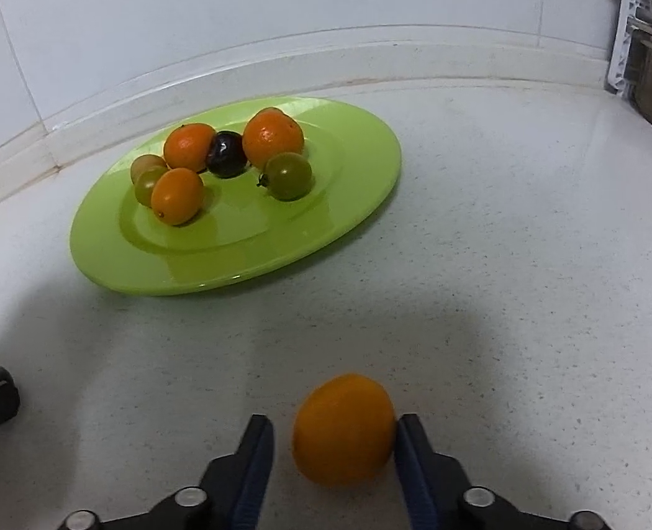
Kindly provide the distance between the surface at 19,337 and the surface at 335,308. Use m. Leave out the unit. 0.195
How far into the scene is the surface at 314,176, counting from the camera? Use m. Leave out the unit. 0.232
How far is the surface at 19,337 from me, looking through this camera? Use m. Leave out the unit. 0.178
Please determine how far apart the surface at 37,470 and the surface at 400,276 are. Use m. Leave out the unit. 0.195
